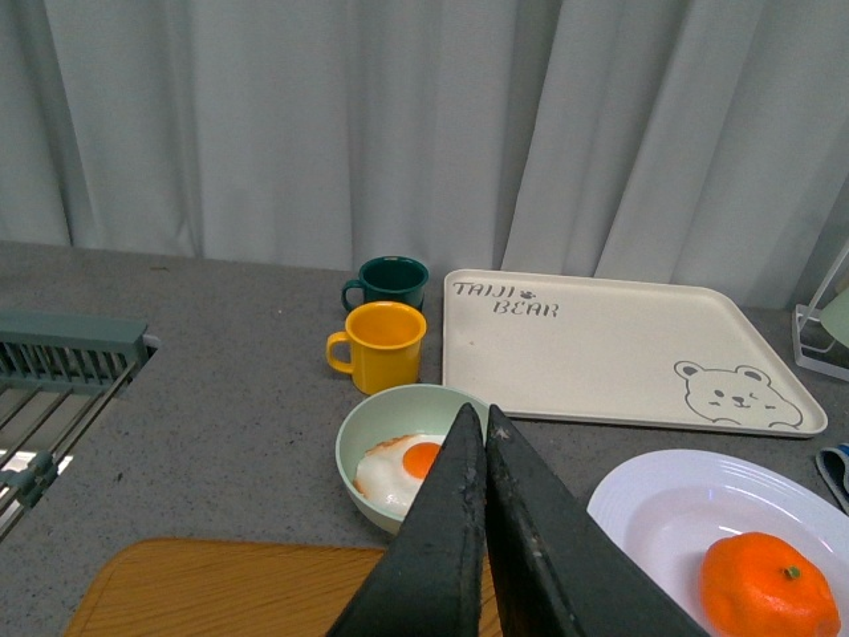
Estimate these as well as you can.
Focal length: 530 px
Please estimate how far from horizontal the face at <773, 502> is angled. 25°
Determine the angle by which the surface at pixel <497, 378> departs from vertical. 89°
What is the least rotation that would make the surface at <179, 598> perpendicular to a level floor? 89°
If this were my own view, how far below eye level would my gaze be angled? 32°
